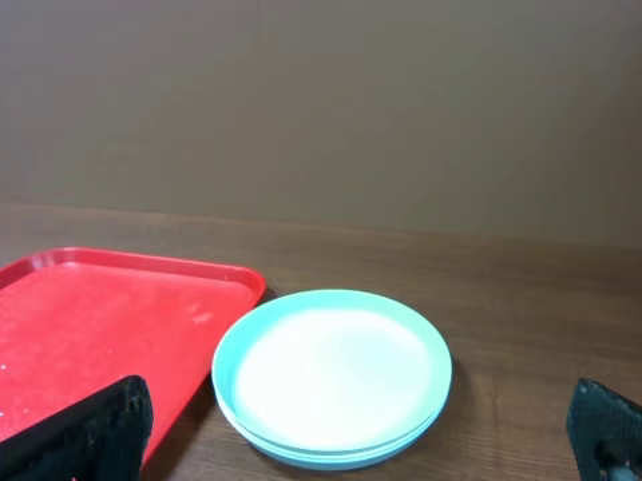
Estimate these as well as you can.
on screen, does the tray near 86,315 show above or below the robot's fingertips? above
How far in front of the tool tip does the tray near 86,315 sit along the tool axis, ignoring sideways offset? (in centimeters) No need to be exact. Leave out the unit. 27
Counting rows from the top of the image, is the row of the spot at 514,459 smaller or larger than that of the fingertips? larger
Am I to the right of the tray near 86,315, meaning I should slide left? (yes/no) yes
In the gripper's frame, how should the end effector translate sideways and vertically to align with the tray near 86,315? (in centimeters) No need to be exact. 26 to the left / 17 down
